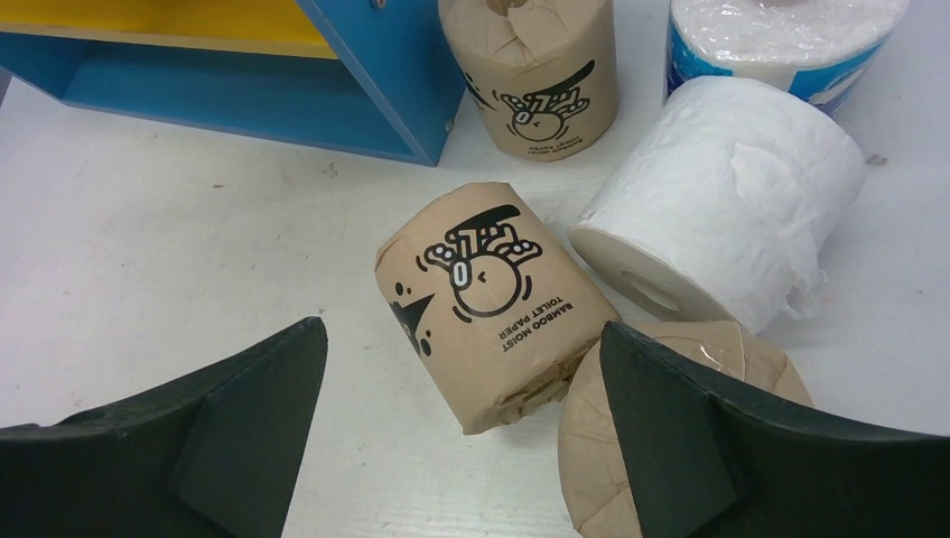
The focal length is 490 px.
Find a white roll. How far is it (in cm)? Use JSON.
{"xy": [700, 230], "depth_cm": 21.6}
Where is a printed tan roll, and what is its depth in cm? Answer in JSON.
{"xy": [503, 311], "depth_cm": 24.1}
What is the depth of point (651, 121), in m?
0.35
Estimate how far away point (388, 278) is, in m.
0.28
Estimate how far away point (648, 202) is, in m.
0.23
